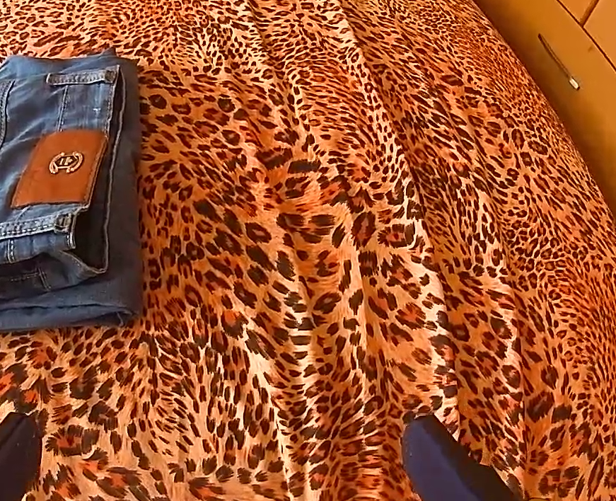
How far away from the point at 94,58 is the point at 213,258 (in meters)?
0.23

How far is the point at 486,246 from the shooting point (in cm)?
35.0

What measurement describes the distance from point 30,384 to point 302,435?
0.18 meters

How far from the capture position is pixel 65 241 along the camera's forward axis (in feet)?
0.69

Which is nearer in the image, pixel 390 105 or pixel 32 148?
pixel 32 148

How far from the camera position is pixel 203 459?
23.4 cm

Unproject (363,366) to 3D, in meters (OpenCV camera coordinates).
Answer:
(0.038, 0.075, 0.278)

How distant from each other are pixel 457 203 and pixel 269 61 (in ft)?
0.73

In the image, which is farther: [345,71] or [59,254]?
[345,71]

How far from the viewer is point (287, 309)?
28.9 cm

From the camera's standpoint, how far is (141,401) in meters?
0.24

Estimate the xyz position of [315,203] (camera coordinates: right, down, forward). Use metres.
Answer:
(0.006, -0.036, 0.337)

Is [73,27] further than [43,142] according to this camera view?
Yes

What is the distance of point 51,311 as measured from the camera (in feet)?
0.77

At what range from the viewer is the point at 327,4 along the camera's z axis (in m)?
0.48

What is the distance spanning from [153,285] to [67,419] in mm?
107

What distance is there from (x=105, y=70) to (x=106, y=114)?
0.04 meters

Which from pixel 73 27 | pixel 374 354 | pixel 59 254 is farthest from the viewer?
pixel 73 27

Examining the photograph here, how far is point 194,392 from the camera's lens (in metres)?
0.25

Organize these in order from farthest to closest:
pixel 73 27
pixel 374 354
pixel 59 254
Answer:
pixel 73 27, pixel 374 354, pixel 59 254

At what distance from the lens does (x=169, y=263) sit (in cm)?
28.6

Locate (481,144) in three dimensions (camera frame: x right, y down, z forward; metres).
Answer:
(0.183, -0.110, 0.417)

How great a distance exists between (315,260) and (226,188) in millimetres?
87
